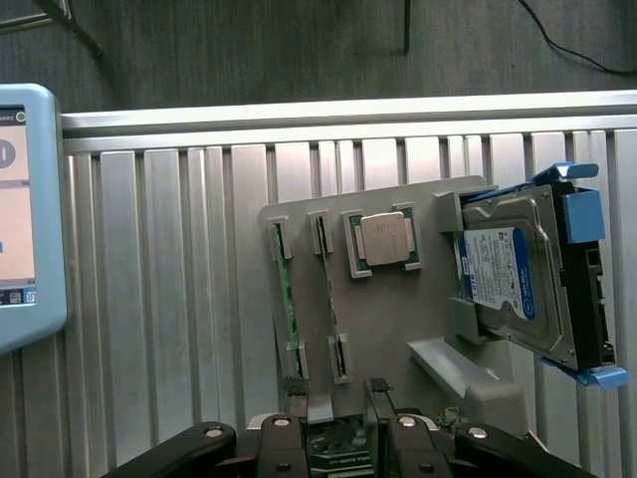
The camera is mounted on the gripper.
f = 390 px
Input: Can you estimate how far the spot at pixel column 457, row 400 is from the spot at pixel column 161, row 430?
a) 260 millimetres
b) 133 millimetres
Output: a
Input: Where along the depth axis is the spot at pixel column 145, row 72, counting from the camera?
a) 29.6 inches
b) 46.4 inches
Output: b
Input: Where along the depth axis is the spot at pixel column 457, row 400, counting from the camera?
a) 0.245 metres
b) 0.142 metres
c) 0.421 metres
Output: a
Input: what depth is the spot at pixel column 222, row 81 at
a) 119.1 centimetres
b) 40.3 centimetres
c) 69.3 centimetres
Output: a
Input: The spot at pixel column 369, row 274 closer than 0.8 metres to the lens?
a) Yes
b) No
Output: a
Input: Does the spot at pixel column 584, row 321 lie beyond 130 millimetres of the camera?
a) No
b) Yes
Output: b
